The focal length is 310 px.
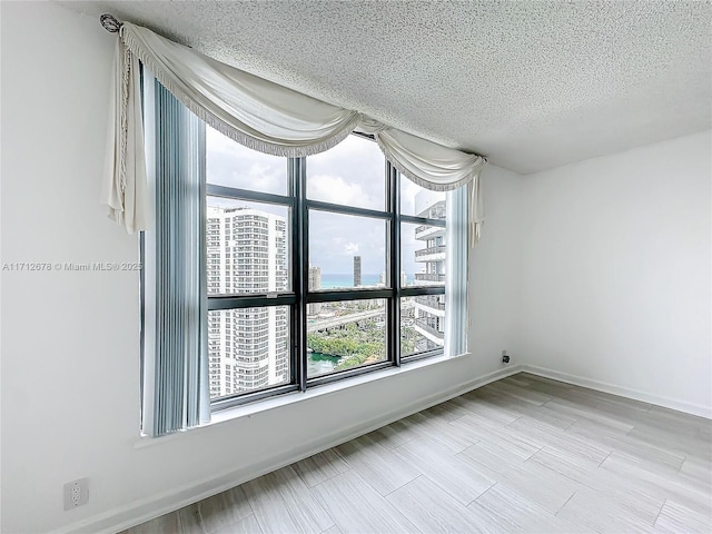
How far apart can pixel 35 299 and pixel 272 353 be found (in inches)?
50.0

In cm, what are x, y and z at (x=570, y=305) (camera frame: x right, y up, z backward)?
(250, -45, -364)

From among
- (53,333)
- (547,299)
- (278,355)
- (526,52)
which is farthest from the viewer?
(547,299)

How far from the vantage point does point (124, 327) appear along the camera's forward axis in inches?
61.4

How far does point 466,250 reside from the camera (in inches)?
126

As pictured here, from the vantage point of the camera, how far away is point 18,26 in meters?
1.33

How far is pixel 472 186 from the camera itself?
323cm

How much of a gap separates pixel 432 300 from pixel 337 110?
2.02 meters

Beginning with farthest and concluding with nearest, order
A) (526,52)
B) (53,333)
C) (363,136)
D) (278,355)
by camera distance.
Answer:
(363,136), (278,355), (526,52), (53,333)

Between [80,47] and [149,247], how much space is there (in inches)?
37.9

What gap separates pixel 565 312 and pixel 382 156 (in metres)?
2.83

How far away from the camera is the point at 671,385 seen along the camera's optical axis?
2.96 metres

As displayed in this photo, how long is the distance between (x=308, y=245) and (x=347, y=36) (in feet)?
4.28

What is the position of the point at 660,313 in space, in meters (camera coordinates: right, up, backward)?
(2.94, -0.45, -3.01)

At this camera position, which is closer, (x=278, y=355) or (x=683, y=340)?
(x=278, y=355)

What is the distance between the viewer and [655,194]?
3039 mm

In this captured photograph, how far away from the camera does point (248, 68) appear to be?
1.88 m

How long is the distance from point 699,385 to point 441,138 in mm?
3234

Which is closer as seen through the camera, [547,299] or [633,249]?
[633,249]

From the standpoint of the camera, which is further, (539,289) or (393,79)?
(539,289)

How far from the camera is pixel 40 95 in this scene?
137 cm

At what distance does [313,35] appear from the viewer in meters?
1.60

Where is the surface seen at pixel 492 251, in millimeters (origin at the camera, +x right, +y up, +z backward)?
(1599, 176, -3654)
